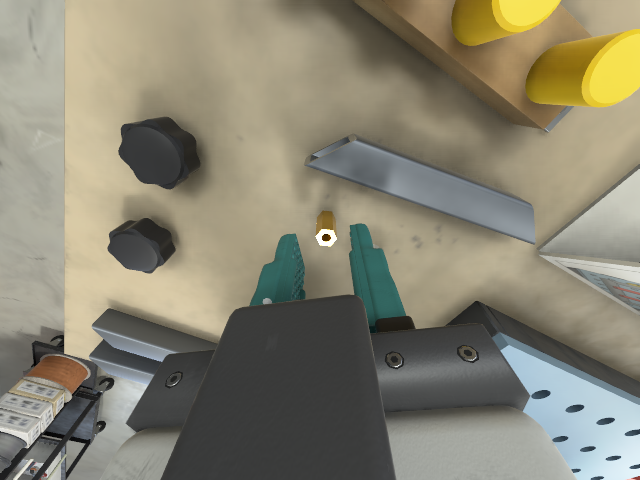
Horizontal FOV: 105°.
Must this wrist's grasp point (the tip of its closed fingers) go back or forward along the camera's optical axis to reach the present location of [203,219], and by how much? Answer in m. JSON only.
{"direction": "forward", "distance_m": 0.041}

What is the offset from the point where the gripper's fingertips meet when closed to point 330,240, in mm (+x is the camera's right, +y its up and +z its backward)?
(3, 4, -13)

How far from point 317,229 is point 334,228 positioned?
0.012 meters

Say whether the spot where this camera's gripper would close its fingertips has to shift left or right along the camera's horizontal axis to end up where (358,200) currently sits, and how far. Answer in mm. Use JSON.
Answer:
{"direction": "right", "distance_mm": 25}

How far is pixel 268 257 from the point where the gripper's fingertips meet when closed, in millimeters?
77

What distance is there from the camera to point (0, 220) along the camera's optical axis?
1.195 m

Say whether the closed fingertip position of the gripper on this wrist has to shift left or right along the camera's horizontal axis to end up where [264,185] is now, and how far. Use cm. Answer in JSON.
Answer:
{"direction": "left", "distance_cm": 4.5}

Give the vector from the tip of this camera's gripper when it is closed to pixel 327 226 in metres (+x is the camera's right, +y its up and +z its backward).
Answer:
(0.001, 0.014, -0.012)

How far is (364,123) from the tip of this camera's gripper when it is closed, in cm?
8.4

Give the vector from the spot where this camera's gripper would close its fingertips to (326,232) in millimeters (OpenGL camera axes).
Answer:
(1, 10, -10)

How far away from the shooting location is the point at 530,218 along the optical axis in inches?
6.49

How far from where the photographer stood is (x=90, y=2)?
13.2 centimetres

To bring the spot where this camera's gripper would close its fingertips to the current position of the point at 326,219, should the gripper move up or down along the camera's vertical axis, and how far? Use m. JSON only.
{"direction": "up", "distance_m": 0.020}

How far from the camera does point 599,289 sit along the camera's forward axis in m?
0.216

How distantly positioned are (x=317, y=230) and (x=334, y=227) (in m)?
0.013

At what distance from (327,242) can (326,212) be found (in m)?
0.029

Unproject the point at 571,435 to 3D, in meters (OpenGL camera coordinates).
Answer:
(0.277, -0.215, -0.272)

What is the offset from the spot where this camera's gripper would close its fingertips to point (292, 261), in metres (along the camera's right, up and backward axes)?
(-0.018, -0.006, 0.030)

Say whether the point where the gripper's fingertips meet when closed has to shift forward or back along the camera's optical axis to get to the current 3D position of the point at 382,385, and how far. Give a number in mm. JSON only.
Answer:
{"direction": "back", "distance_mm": 100}

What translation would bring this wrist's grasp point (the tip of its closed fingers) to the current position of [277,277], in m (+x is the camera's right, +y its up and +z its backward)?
(-0.024, -0.013, 0.042)
